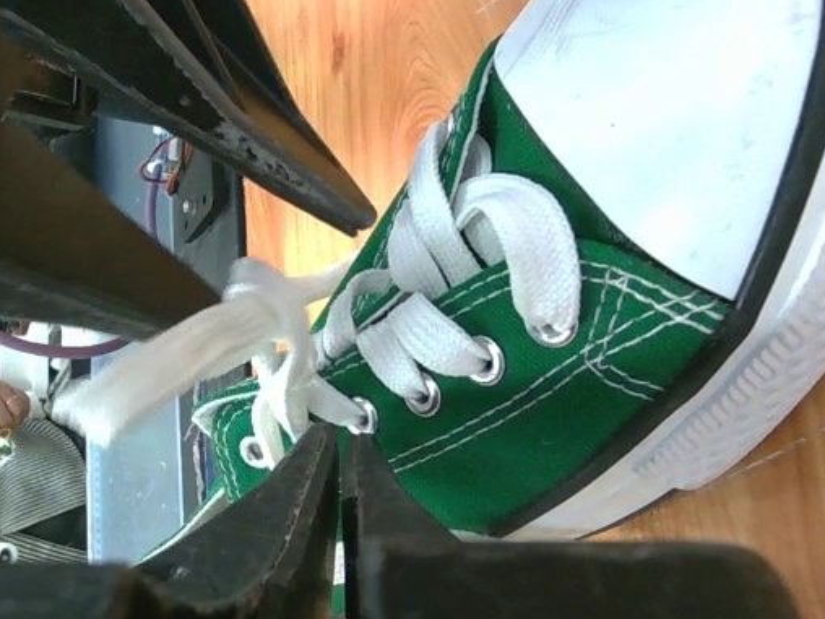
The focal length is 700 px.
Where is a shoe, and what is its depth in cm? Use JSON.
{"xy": [611, 286], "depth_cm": 11.3}
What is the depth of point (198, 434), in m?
0.429
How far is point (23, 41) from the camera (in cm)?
10.3
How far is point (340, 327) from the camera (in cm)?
15.7
